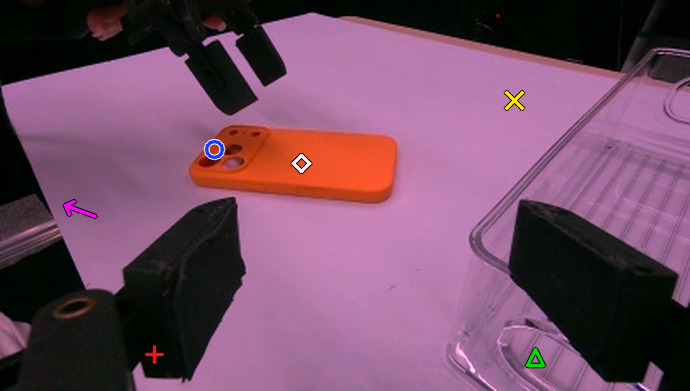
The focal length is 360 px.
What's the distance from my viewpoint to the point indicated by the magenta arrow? 25.1 centimeters
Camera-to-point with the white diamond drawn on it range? 26.1 centimeters
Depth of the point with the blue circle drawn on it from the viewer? 27.9 centimeters
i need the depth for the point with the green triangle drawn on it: 15.2 centimeters
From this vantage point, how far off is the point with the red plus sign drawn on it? 6.4 centimeters
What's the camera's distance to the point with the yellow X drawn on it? 35.6 centimeters
